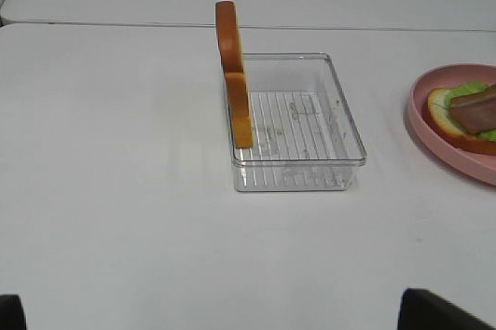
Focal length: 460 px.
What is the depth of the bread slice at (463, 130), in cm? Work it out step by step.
Real size ~ 9.8 cm
Endpoints: (428, 96), (488, 154)
Apparent size = sqrt((488 - 428)**2 + (154 - 96)**2) = 83 px
Depth = focal length * real size / apparent size = 460 * 9.8 / 83 = 54.3 cm
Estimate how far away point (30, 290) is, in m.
0.40
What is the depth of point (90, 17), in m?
0.70
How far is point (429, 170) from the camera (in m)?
0.51
